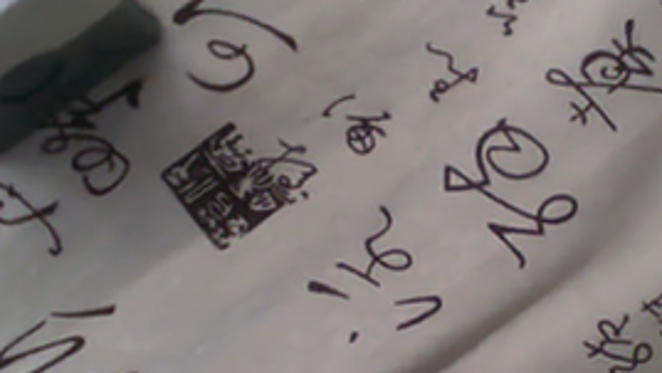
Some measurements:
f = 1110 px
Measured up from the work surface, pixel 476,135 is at 0.0 cm.
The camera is 33.2 cm above the work surface.
